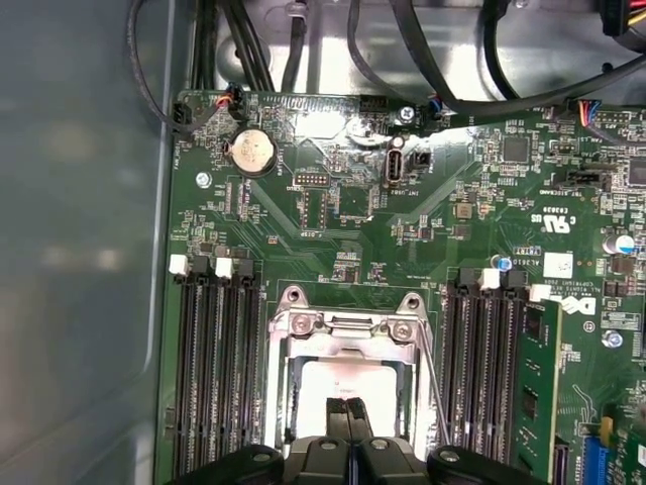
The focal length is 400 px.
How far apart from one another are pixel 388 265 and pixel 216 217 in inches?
3.34

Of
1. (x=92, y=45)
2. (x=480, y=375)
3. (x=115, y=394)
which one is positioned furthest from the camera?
(x=480, y=375)

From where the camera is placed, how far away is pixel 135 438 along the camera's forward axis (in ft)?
0.593

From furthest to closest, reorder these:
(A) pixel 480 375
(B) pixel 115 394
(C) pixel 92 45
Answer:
(A) pixel 480 375, (B) pixel 115 394, (C) pixel 92 45

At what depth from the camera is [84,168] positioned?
13.2 cm

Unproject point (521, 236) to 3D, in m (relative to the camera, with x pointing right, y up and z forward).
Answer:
(0.092, 0.005, 0.185)

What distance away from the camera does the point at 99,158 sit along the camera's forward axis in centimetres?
14.0

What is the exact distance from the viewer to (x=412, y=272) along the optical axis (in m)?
0.187

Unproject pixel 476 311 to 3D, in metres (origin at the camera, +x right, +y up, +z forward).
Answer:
(0.070, -0.029, 0.182)

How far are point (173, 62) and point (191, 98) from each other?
1.9 cm

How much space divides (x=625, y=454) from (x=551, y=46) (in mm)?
189

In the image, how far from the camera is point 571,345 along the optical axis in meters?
0.184

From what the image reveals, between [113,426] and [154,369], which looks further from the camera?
[154,369]

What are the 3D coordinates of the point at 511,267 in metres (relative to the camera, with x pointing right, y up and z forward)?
(0.084, -0.009, 0.177)

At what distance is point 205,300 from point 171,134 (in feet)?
0.266

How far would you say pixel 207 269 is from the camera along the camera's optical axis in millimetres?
174

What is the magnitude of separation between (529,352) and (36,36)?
206 mm

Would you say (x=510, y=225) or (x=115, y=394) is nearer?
(x=115, y=394)

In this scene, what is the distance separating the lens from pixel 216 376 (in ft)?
0.619

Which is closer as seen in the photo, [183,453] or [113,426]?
[113,426]

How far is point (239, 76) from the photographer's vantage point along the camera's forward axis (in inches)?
8.11

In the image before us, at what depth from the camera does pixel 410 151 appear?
0.187m

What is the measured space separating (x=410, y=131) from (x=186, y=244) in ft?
0.392
